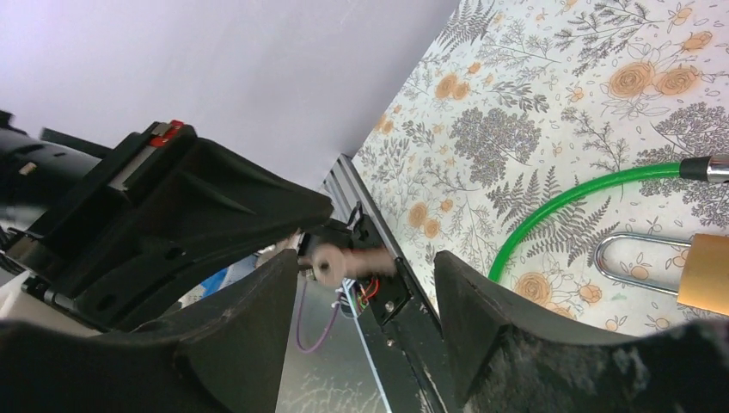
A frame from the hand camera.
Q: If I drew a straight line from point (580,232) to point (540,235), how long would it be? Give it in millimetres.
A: approx 42 mm
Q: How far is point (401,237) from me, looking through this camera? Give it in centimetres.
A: That's 57.6 cm.
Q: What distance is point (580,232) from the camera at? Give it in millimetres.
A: 367 mm or so.
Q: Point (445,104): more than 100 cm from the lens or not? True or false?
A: False.
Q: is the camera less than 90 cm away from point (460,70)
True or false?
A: True.
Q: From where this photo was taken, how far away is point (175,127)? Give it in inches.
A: The depth is 7.4 in.
